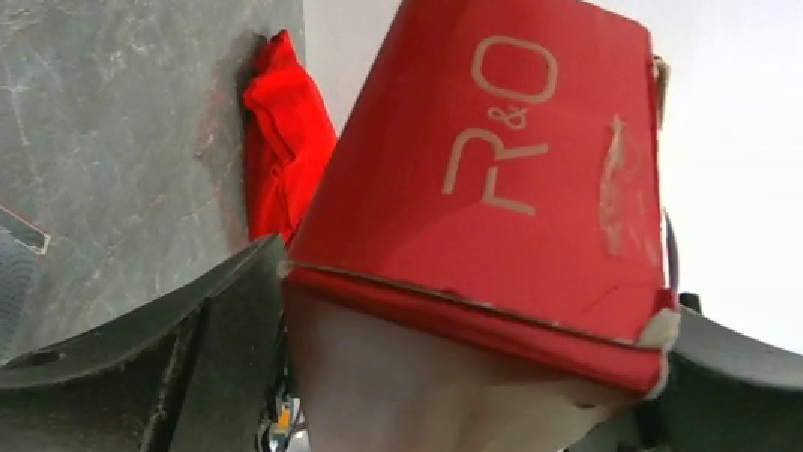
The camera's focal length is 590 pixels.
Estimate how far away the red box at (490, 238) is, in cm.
8.1
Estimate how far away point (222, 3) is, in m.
0.45
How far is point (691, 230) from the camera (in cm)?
87.1
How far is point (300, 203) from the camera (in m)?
0.54
